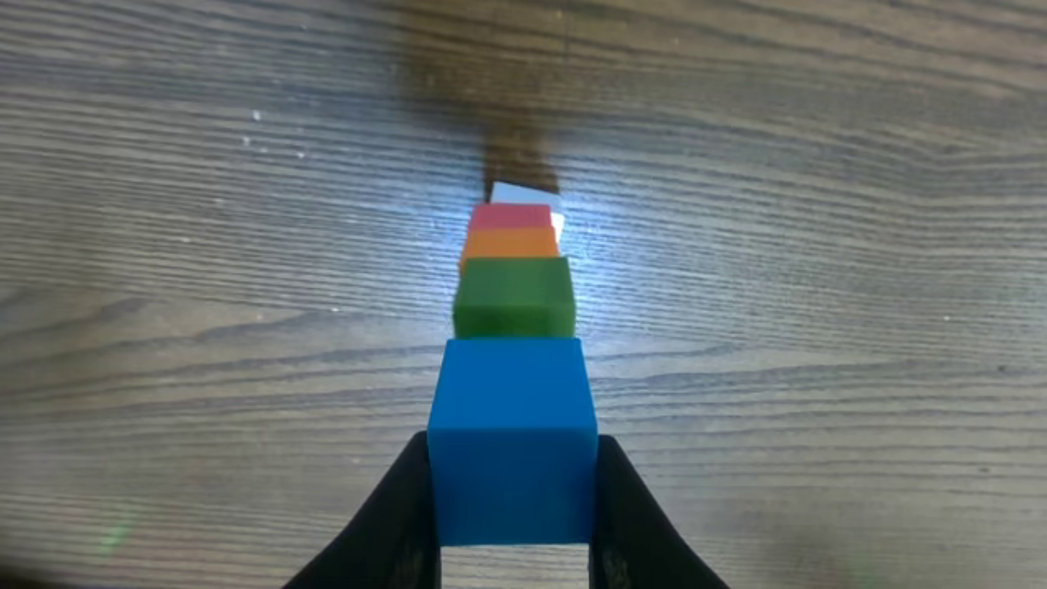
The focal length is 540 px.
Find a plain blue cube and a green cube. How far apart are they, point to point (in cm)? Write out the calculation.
Plain blue cube: at (514, 414), depth ~ 8.3 cm
Green cube: at (514, 301), depth ~ 11.5 cm
Offset across the image ~ 1.7 cm
Depth offset = 11.5 - 8.3 = 3.2 cm
Total distance = sqrt(offset across the image**2 + depth offset**2) = sqrt(1.7**2 + 3.2**2) = 3.6 cm
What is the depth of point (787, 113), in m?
0.195
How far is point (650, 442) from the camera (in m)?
0.261
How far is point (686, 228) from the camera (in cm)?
21.4
